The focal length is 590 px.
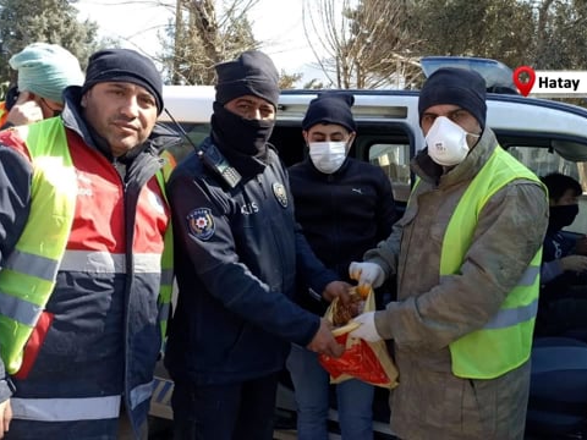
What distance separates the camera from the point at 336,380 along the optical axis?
244 centimetres

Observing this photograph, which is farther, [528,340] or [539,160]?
[539,160]

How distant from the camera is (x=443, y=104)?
1935mm

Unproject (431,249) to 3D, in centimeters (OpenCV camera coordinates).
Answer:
(46, 10, 196)

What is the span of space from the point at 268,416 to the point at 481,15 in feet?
49.1

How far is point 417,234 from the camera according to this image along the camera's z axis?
6.68 feet

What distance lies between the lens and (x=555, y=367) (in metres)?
2.56

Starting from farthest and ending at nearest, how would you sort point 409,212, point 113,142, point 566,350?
point 566,350 > point 409,212 > point 113,142

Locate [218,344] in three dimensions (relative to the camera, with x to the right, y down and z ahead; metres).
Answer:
(-0.26, 0.43, 2.04)

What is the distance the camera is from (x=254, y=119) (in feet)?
6.93

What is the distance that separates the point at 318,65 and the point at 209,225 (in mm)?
7830

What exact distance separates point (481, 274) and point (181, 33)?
850 cm

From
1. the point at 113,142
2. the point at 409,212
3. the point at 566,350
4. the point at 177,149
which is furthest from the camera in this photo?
the point at 177,149

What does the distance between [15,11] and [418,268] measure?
3078 cm

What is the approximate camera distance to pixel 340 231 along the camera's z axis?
2.68 metres

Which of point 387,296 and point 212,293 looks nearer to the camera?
point 212,293

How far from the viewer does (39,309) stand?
163 centimetres

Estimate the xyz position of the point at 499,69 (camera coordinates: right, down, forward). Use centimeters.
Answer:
(106, -77, 298)

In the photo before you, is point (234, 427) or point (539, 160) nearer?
point (234, 427)

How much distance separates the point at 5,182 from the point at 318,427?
1.71m

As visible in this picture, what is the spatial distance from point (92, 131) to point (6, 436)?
0.92 metres

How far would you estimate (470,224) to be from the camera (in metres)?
1.86

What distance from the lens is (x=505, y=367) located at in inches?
74.4
